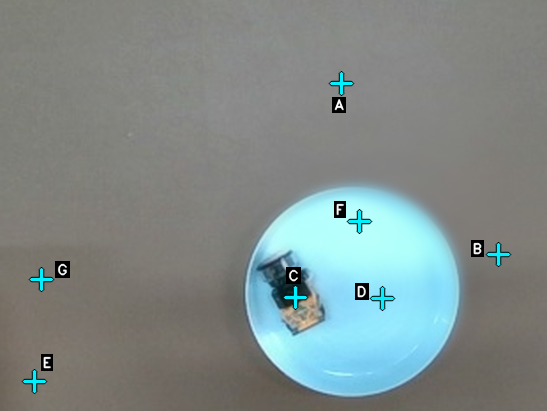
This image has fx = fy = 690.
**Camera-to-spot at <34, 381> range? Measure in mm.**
Roughly 622 mm from the viewpoint.

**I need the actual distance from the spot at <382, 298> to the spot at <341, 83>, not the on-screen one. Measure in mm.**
I get 191 mm.

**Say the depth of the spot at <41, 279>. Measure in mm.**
615 mm or so.

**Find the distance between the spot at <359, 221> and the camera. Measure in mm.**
The spot at <359, 221> sits about 595 mm away.

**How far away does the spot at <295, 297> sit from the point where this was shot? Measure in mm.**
About 574 mm from the camera.

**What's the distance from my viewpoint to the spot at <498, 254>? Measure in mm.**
The camera is 596 mm from the spot at <498, 254>.

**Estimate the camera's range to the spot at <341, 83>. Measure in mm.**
Roughly 592 mm.

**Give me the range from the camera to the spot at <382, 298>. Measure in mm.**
The camera is 601 mm from the spot at <382, 298>.

